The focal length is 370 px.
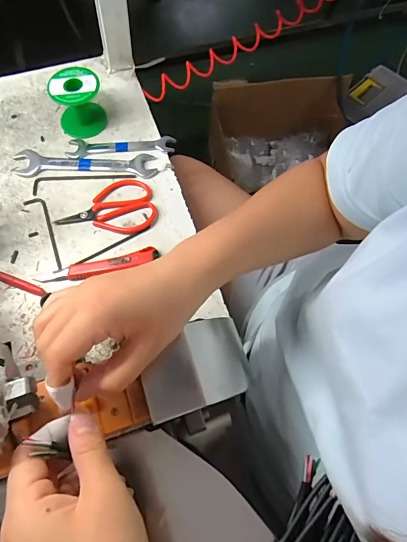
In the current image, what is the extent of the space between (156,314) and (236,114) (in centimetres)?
99.3

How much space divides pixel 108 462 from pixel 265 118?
1116 mm

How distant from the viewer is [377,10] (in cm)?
150.7

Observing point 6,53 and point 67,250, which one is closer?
point 67,250

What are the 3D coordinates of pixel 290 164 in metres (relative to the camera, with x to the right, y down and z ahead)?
(0.269, -0.336, 1.156)

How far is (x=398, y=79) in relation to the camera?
1370 millimetres

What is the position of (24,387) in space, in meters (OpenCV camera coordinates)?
(-0.122, 0.077, 0.259)

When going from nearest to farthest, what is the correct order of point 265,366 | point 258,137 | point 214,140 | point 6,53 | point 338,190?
point 338,190 < point 265,366 < point 214,140 < point 258,137 < point 6,53

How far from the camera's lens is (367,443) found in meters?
0.234

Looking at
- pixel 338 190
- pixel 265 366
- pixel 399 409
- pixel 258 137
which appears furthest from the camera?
pixel 258 137

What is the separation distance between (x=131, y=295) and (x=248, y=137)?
110.9 cm

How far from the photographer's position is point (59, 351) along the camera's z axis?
22.9 cm

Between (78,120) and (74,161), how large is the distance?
65 millimetres

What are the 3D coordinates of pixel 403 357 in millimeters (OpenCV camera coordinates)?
(106, 44, 219)

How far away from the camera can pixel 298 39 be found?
1.497 m

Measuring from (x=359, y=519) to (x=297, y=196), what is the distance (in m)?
0.235

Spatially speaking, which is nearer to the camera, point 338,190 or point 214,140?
point 338,190

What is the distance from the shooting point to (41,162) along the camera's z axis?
1.625ft

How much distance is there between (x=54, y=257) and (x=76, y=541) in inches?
12.74

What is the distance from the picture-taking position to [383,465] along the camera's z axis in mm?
221

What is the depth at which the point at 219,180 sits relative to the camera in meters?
0.655

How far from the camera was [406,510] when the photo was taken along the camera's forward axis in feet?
0.679

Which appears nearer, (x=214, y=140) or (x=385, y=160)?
(x=385, y=160)
